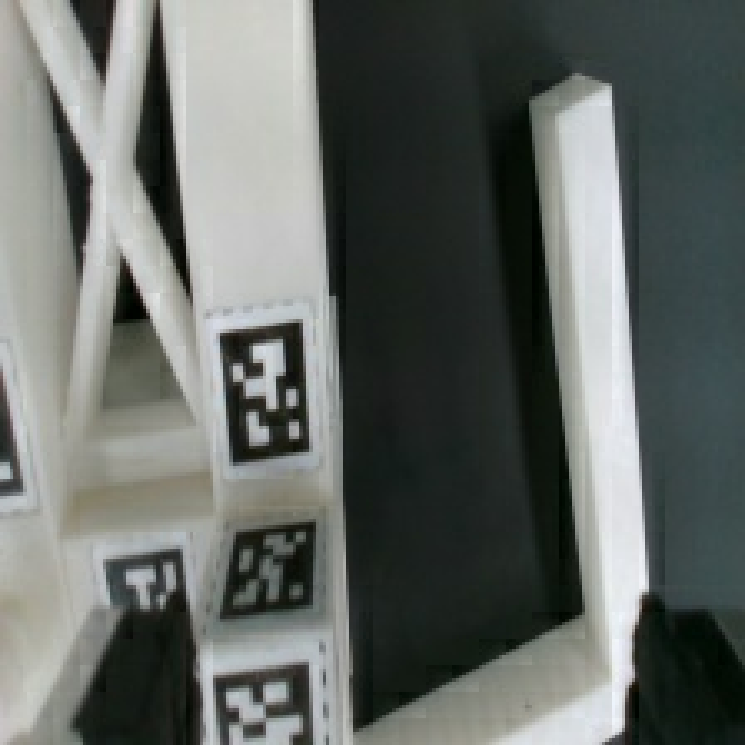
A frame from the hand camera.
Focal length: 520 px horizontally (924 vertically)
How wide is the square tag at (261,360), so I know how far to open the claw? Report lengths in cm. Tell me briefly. 2.7 centimeters wide.
